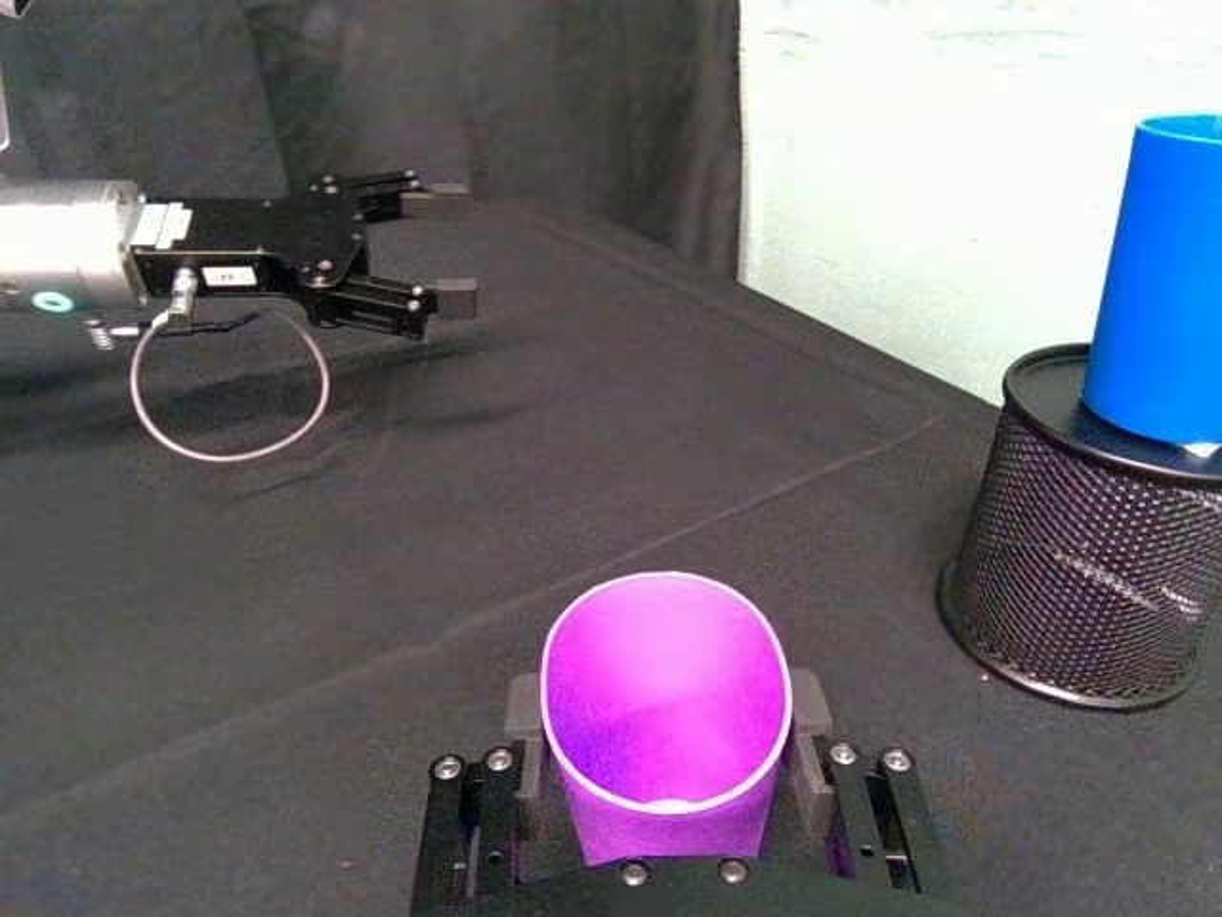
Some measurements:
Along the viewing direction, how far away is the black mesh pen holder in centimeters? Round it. 23 cm
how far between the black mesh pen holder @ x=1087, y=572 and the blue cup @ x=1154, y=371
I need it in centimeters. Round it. 6 cm
